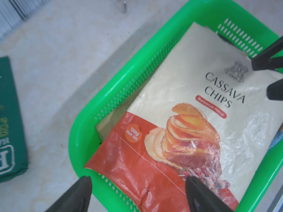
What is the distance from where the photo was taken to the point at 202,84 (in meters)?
0.19

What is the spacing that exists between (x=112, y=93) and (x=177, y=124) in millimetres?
105

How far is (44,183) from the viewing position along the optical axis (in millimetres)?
222

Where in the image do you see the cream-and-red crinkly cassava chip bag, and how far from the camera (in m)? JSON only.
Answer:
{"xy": [190, 102], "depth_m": 0.181}

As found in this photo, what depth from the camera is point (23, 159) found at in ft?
0.72

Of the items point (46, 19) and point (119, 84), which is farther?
point (46, 19)

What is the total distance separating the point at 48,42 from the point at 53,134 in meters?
0.21

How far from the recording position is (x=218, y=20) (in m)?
0.24

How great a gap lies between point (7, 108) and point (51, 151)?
131 millimetres

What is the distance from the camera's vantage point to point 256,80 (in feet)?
0.61

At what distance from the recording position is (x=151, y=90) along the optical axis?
0.18m

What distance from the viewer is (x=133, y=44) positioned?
0.983ft

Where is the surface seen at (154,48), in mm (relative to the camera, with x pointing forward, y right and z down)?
(202, 22, -89)

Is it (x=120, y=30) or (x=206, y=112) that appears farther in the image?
(x=120, y=30)

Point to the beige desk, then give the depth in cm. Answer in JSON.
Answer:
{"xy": [63, 60], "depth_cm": 27.6}

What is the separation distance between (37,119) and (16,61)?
14.2 centimetres

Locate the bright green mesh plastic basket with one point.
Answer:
[74,140]

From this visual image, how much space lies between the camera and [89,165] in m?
0.15

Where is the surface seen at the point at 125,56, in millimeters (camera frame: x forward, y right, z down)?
(292, -40, -112)

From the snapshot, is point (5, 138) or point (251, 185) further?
point (5, 138)
